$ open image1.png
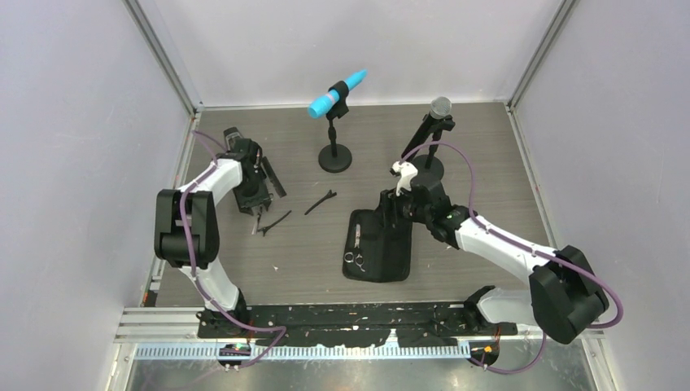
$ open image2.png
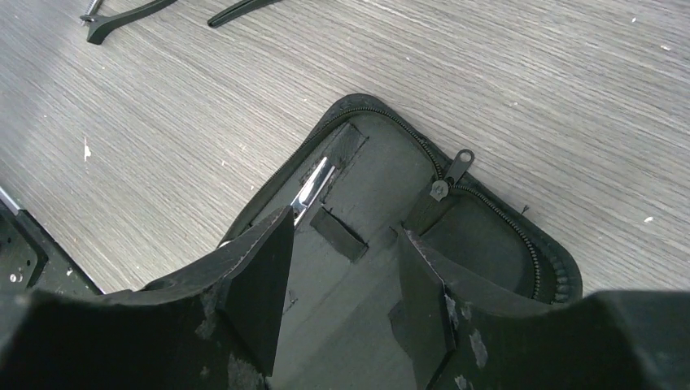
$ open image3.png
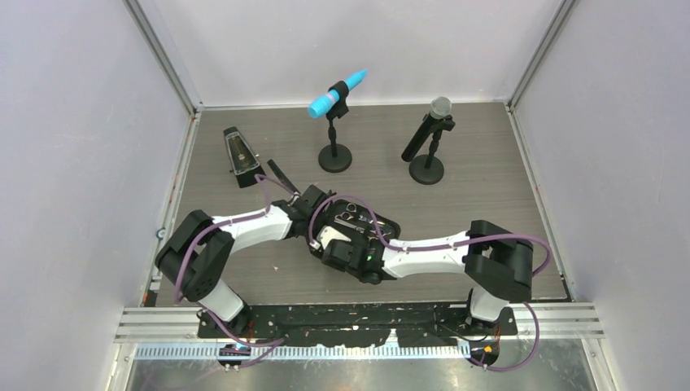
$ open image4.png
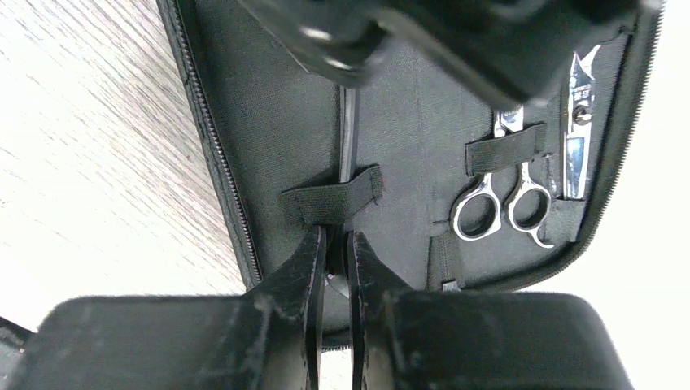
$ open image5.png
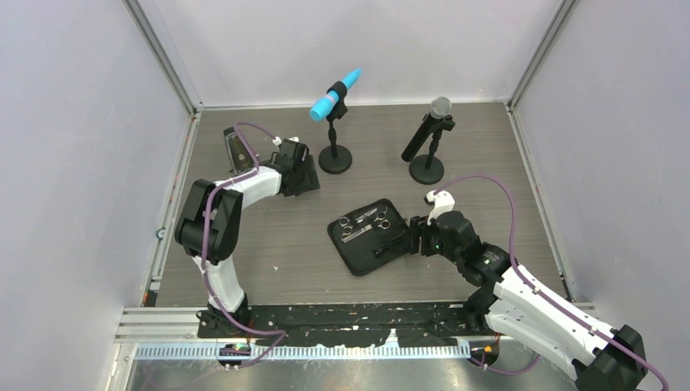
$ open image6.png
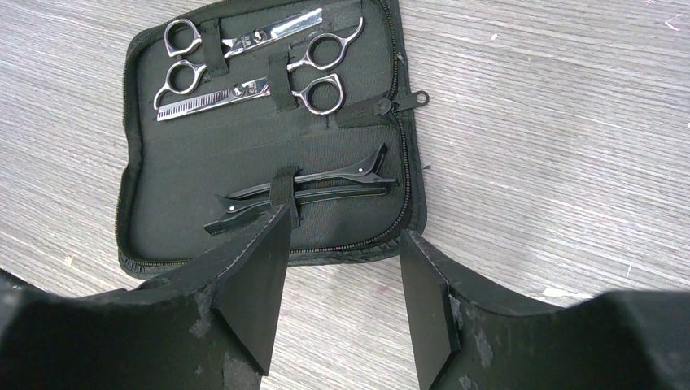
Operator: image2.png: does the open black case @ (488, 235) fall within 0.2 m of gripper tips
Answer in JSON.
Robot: {"value": true}
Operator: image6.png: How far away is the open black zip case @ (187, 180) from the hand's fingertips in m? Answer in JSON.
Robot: {"value_m": 0.159}
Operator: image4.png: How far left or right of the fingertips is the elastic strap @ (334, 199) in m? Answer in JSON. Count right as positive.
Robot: {"right_m": -0.002}
